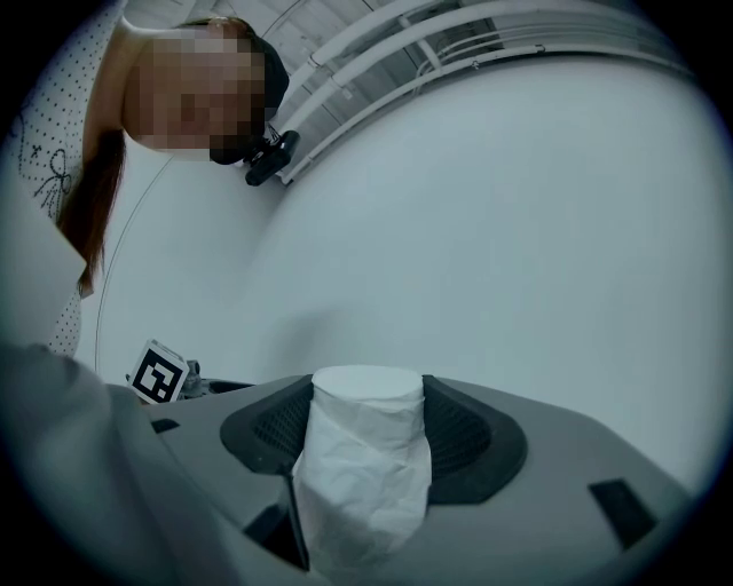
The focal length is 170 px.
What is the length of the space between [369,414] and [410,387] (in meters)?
0.024

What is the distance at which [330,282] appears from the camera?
1.193ft

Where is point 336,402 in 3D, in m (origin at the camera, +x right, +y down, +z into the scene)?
(-0.014, 0.050, 0.071)

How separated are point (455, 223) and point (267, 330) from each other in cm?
54.1

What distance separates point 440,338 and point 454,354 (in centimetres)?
2.5

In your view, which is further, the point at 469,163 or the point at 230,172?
the point at 230,172

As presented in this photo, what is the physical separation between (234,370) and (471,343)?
0.806m

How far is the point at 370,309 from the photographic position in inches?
10.78

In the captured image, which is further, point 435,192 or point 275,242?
point 275,242

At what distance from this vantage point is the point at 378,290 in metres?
0.277

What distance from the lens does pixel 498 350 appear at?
0.490ft

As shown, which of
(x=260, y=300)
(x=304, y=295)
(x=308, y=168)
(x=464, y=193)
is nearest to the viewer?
(x=464, y=193)

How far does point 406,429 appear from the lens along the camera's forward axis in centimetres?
7.0

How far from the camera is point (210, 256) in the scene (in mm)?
751

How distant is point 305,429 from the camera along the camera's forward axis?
2.97 inches

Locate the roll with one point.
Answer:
(363,469)

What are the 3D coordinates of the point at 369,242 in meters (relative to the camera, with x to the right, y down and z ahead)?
(0.005, -0.100, 0.331)

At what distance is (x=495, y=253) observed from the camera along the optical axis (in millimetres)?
181
